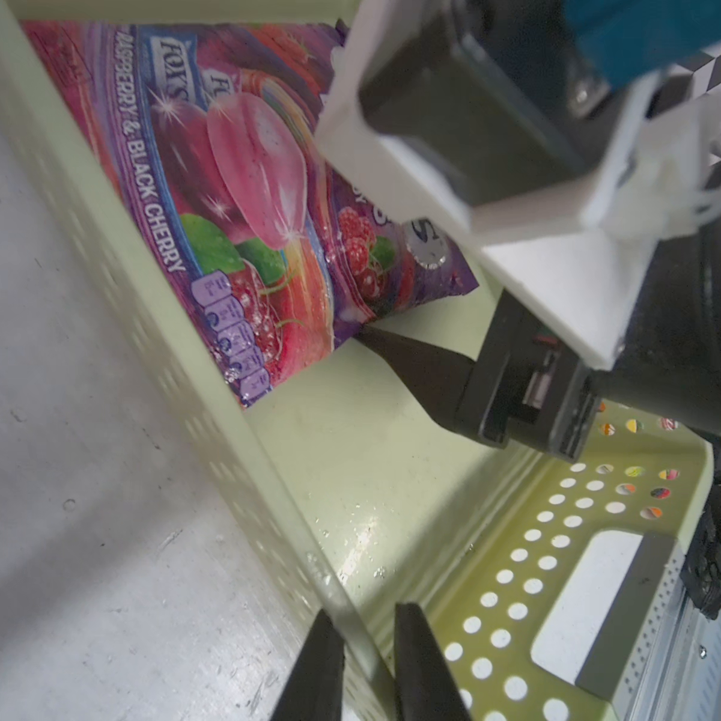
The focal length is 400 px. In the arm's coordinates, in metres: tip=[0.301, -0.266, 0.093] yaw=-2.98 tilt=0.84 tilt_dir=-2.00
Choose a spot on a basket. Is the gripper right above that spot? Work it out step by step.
Basket: pixel (381, 512)
Where the gripper would land: (345, 609)
Error right in the picture ≈ 0.066 m
Error up in the picture ≈ 0.012 m
Picture right, in the arm's axes = (cos(yaw), sin(yaw)) = (cos(-2.98), sin(-2.98)) = (-0.987, -0.161)
Picture up, in the arm's axes = (-sin(yaw), cos(yaw)) = (0.161, -0.987)
Move = error right × picture right + error up × picture up = 0.066 × (-0.987, -0.161) + 0.012 × (0.161, -0.987) = (-0.063, -0.022) m
Target = tip + move = (0.301, -0.266) + (-0.063, -0.022) = (0.238, -0.288) m
Distance to move = √((-0.063)² + (-0.022)²) = 0.067 m
Lined up (within 0.02 m)? 0.067 ≥ 0.02, so no
